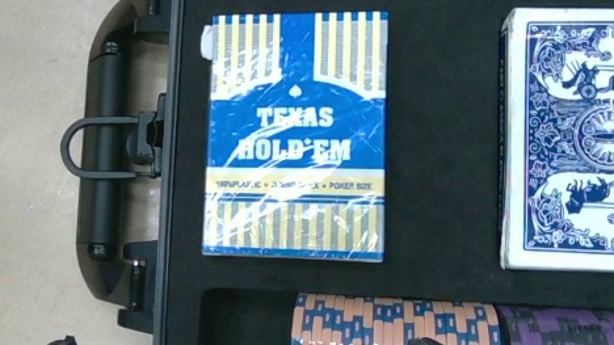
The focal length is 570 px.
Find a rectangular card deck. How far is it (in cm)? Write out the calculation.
Pixel: (606, 68)
Opposite edges: (610, 9), (610, 270)
Size in pixels = 270 − 9 = 261 px
Actual size ≈ 8.9 cm
Distance from the camera = focal length × actual size / size in pixels = 570 × 8.9 / 261 = 19.4 cm
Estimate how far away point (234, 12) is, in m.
0.225
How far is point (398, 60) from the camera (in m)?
0.211
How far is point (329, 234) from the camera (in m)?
0.202
